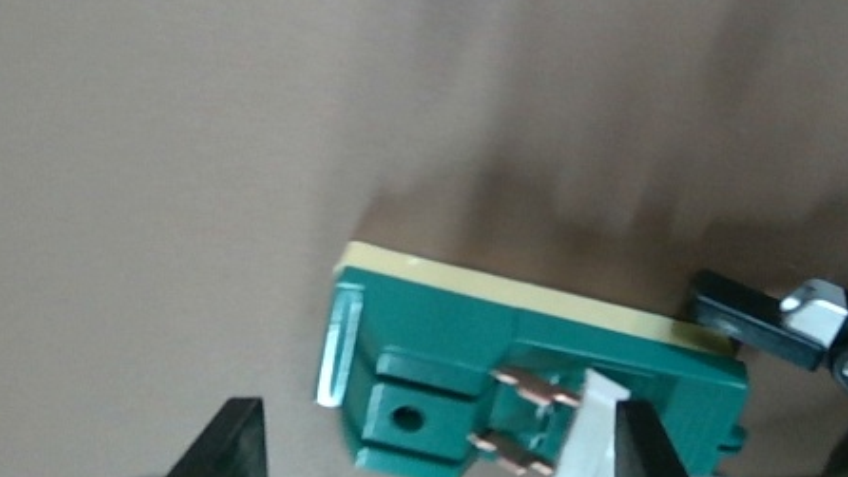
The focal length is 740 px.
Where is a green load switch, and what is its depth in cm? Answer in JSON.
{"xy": [455, 365], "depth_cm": 18.5}
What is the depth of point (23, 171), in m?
0.22
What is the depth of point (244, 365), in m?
0.24
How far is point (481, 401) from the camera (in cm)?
19.2
